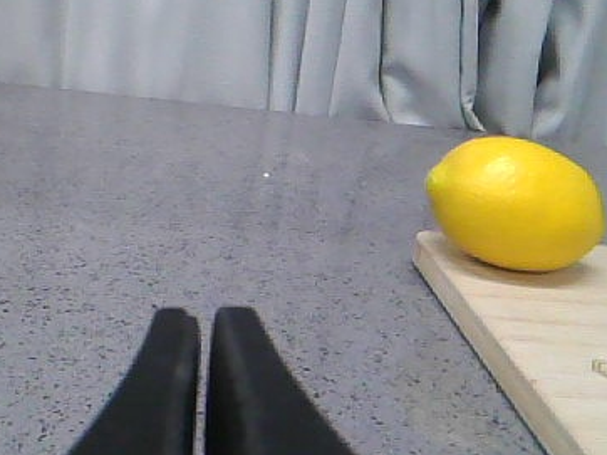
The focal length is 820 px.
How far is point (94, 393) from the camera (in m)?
0.309
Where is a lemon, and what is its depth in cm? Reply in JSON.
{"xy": [513, 202], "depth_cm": 38.8}
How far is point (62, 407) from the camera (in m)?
0.299
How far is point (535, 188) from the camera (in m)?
0.389
